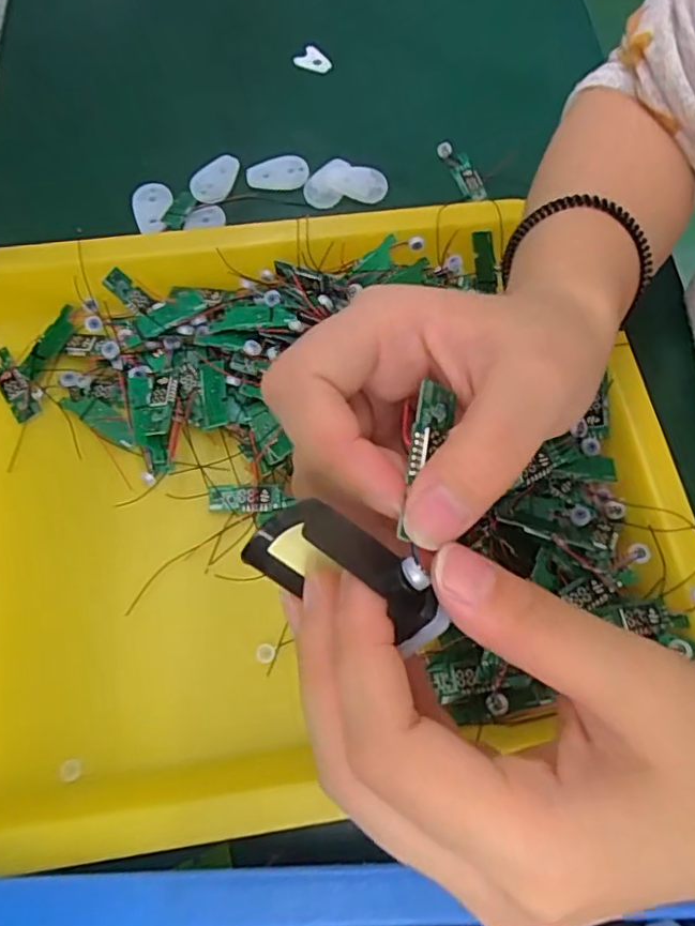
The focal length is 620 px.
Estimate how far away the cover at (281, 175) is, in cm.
36.5
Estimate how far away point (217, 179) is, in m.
0.358
